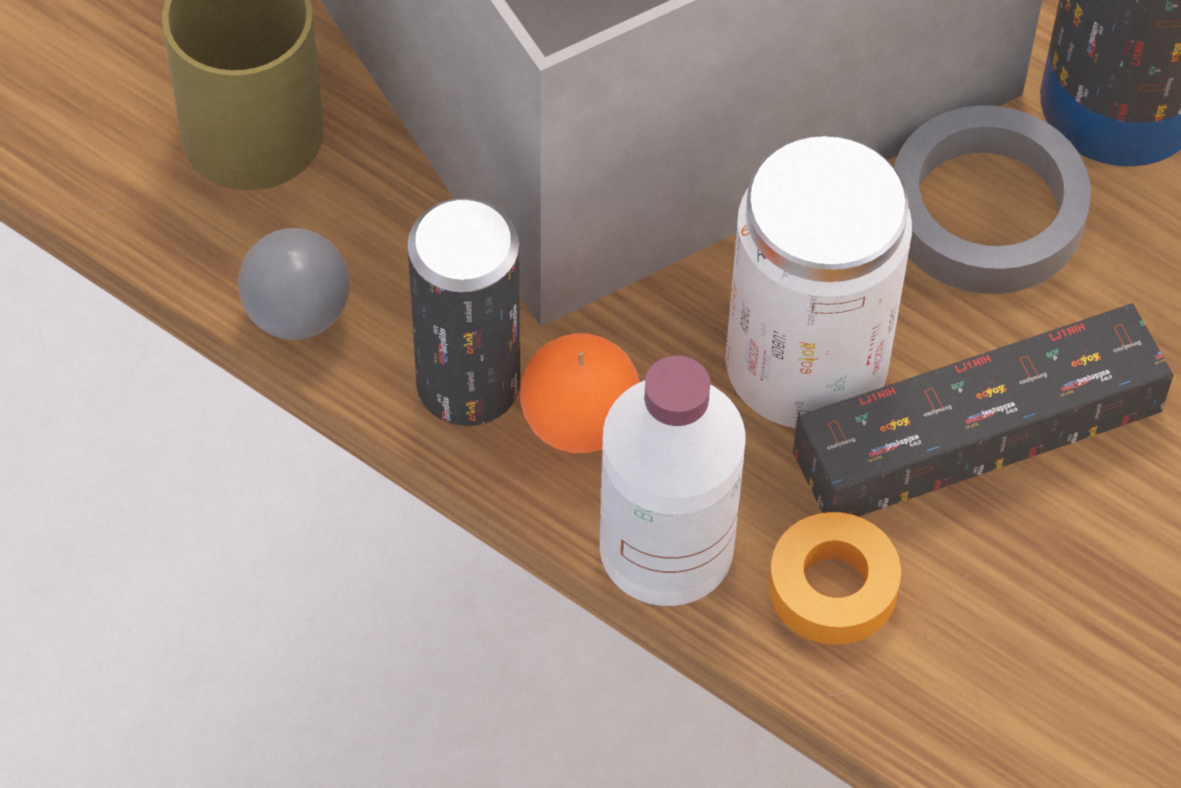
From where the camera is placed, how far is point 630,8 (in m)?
1.80

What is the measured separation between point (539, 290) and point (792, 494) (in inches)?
6.49

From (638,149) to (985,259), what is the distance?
20.5 cm

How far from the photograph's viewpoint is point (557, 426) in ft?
5.33

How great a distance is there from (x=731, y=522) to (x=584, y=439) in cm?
9.4

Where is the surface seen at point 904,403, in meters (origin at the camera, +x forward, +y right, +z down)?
(1.635, 0.156, 0.005)

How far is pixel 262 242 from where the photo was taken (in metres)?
1.67

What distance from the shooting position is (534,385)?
64.11 inches

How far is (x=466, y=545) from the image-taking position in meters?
2.65

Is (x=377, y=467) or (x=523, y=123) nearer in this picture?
(x=523, y=123)

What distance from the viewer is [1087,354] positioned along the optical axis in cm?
165.1

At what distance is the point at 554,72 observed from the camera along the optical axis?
1.52 meters

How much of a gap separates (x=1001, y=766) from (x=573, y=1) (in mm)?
501

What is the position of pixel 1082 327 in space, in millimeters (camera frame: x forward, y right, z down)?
(1660, 248, -34)

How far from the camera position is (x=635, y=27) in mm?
1526

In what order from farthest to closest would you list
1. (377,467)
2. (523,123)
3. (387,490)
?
1. (387,490)
2. (377,467)
3. (523,123)

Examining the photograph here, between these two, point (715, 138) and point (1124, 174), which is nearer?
point (715, 138)

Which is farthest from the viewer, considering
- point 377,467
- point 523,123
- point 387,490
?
point 387,490

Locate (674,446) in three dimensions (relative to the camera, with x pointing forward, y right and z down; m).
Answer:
(1.514, 0.038, 0.024)

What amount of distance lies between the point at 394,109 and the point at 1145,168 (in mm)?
403

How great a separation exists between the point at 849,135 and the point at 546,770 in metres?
0.96

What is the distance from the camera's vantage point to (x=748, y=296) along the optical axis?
1.59 meters
